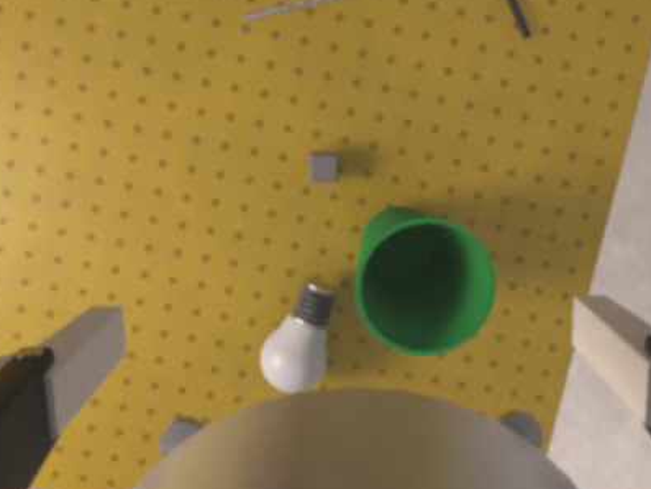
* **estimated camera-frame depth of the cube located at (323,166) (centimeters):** 42.7
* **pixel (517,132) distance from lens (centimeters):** 44.3
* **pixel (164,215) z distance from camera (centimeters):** 45.1
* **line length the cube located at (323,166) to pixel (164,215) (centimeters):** 11.5
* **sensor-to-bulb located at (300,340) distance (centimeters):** 43.2
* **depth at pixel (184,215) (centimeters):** 45.1
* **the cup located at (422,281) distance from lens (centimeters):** 44.4
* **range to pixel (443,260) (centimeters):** 43.3
